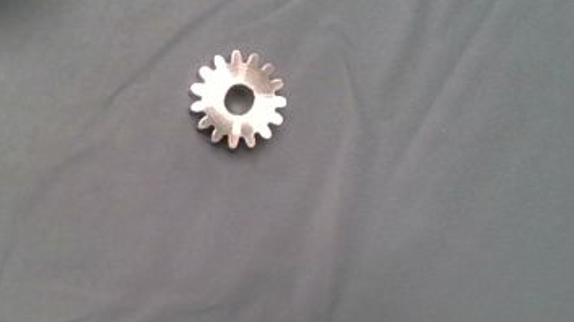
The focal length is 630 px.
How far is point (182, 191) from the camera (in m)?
0.356
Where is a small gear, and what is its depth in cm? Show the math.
Pixel: (241, 78)
Endpoints: (238, 51), (238, 143)
Size in the image = 143 - 51 = 92 px
Actual size ≈ 4.8 cm
Depth = focal length × actual size / size in the image = 630 × 4.8 / 92 = 32.9 cm
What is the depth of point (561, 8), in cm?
37.0
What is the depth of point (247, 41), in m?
0.350
